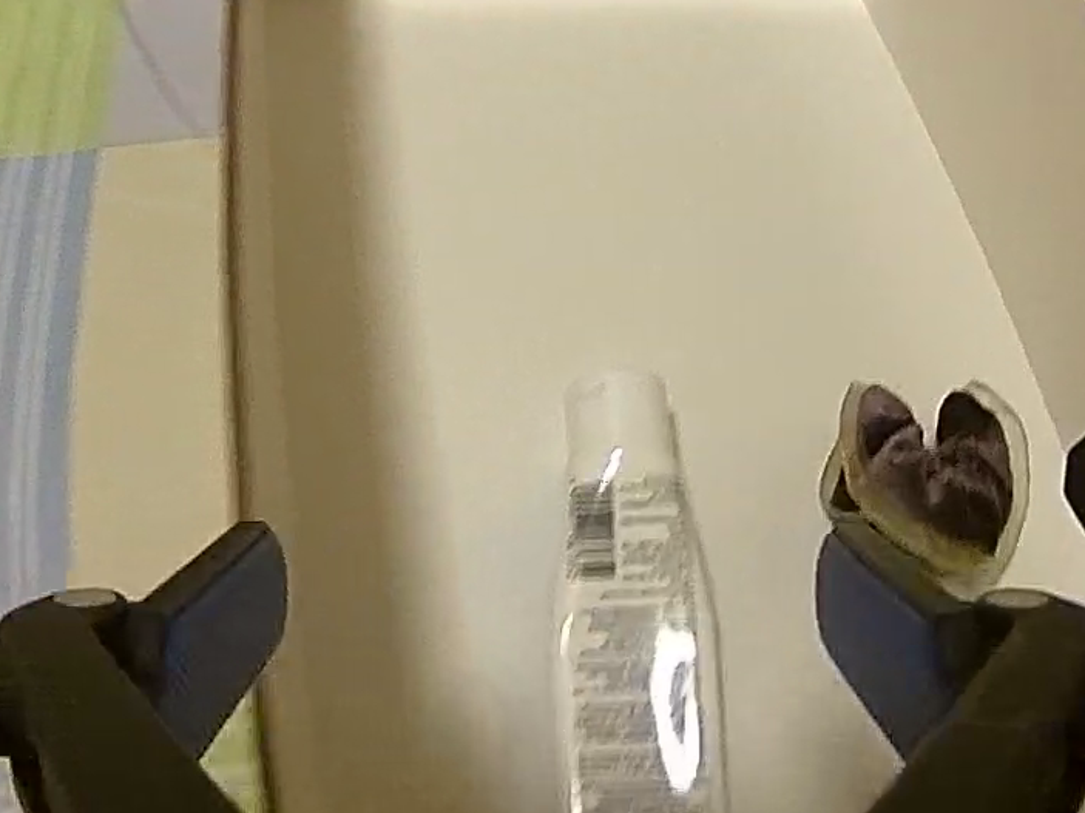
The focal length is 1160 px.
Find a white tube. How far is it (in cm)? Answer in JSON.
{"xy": [641, 690], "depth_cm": 27.9}
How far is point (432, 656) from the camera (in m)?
0.29
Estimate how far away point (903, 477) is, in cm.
29.0
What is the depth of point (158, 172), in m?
0.36
